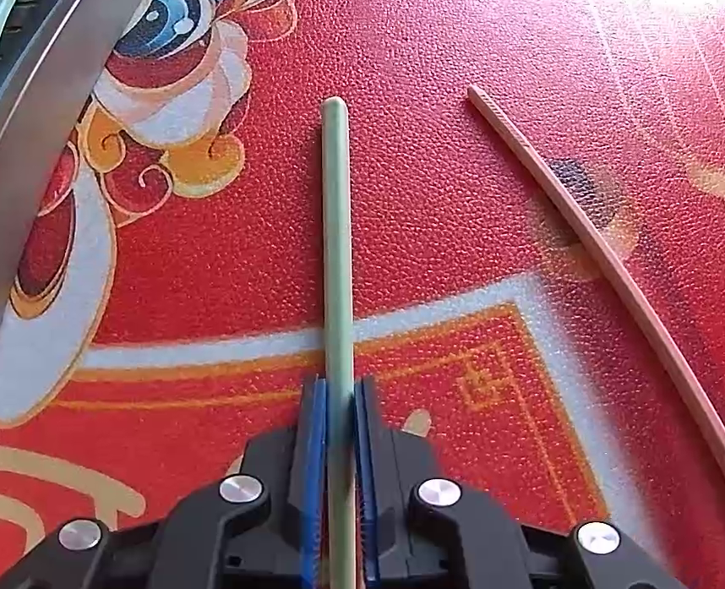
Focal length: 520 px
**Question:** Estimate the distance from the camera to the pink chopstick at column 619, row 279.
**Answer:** 5.8 inches, roughly.

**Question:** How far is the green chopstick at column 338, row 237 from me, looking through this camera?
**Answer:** The green chopstick at column 338, row 237 sits about 5.6 inches away.

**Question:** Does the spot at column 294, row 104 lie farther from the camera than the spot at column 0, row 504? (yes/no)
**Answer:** Yes.

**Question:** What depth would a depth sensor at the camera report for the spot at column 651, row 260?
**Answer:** It's 6.1 inches away.

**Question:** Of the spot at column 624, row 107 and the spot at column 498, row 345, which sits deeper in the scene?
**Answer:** I'd go with the spot at column 624, row 107.

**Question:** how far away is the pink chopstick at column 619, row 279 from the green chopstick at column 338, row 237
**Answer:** Around 3.4 inches.

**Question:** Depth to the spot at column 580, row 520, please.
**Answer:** Approximately 5.0 inches.

